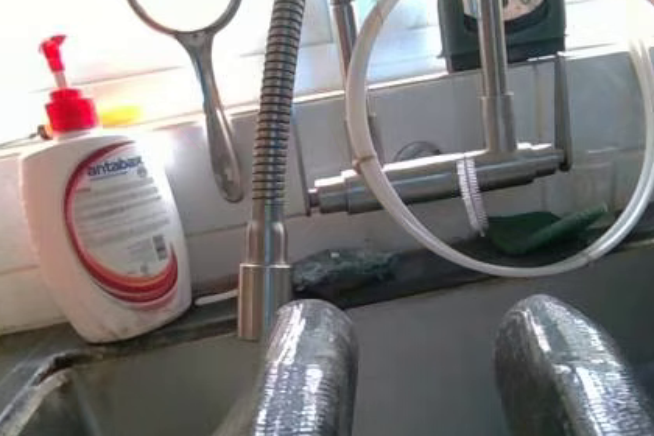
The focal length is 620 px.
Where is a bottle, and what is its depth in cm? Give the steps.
Pixel: (101, 214)
Endpoints: (46, 41), (138, 333)
Apparent size = √((138 - 46)² + (333 - 41)²) = 306 px
Actual size ≈ 19.2 cm
Distance = focal length × actual size / apparent size = 620 × 19.2 / 306 = 38.9 cm
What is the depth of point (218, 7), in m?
0.430
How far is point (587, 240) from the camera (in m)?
0.457
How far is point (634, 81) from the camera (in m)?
0.477
